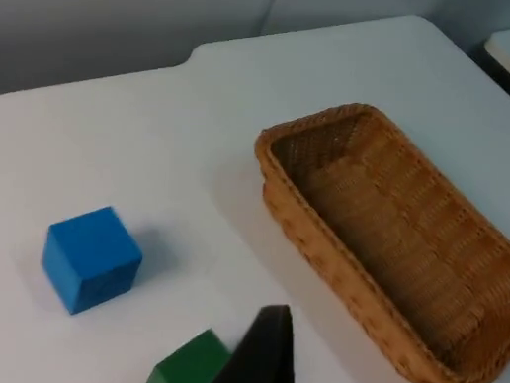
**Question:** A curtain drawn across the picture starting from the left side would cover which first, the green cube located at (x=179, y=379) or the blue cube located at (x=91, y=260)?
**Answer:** the blue cube

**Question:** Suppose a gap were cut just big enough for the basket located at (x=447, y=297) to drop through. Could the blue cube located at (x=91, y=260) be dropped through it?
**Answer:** yes

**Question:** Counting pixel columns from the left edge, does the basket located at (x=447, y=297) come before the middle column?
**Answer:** no

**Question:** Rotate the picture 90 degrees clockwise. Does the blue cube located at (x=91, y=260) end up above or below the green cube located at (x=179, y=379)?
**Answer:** above

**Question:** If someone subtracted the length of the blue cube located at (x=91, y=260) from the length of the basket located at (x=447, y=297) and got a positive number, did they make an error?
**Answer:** no

